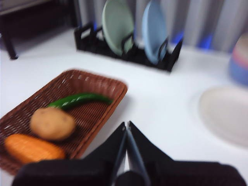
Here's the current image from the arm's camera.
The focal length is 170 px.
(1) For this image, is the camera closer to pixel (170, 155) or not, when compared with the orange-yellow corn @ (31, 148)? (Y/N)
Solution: N
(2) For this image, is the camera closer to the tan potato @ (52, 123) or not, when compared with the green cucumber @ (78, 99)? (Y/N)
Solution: Y
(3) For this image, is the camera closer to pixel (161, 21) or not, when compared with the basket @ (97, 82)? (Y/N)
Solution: N
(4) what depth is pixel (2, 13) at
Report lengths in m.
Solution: 0.601 m
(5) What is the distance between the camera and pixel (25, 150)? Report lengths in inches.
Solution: 11.8 in
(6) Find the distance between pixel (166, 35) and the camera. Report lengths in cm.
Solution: 68.5 cm
